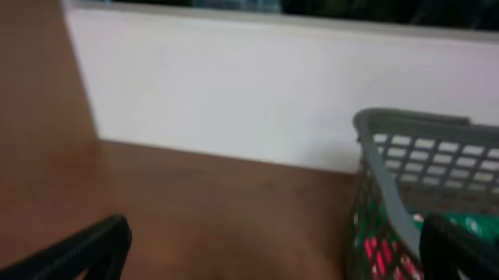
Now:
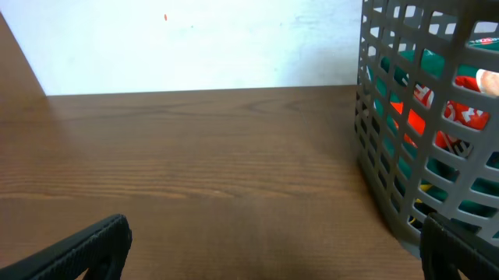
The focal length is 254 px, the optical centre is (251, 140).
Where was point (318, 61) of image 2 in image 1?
[328, 152]
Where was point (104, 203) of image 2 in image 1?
[147, 268]
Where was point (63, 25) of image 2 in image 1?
[127, 93]
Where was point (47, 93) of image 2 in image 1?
[100, 137]
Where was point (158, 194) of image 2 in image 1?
[187, 267]
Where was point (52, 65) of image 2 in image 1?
[111, 118]
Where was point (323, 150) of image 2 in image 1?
[318, 246]
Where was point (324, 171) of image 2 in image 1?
[315, 269]
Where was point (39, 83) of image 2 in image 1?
[95, 126]
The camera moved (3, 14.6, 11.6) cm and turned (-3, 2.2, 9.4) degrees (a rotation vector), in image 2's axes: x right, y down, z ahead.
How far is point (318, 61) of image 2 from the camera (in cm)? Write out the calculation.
Same point in image 1: (328, 152)
Lens distortion: small
Without the rotation = (328, 152) rotated by (3, -2.2, -9.4) degrees = (317, 127)
Disparity in y = 127 − 61 = 66 px
Pixels from centre = 127 − 140 = -13 px
Depth = (focal length × move down − pixels from centre × move ahead) ÷ disparity = (254 × 14.6 − (-13) × 11.6) ÷ 66 = (3708.4 − (-150.8)) ÷ 66 = 3859.2 ÷ 66 = 58.5 cm
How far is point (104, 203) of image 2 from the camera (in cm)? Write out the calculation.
Same point in image 1: (147, 268)
Lens distortion: small
Without the rotation = (147, 268) rotated by (3, -2.2, -9.4) degrees = (160, 269)
Disparity in y = 269 − 203 = 66 px
Pixels from centre = 269 − 140 = 129 px
Depth = (focal length × move down − pixels from centre × move ahead) ÷ disparity = (254 × 14.6 − 129 × 11.6) ÷ 66 = (3708.4 − 1496.4) ÷ 66 = 2212 ÷ 66 = 33.5 cm
